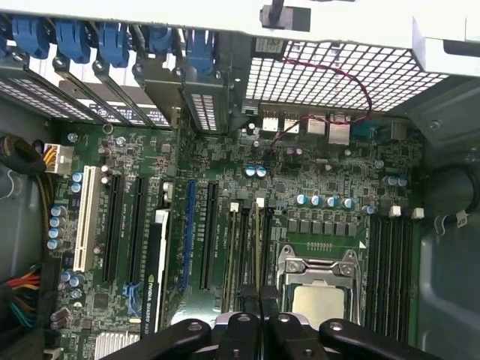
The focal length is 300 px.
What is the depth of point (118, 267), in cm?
25.2
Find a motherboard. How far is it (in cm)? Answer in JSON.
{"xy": [199, 217], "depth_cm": 25.7}
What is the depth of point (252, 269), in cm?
25.4
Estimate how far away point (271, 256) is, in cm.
25.7
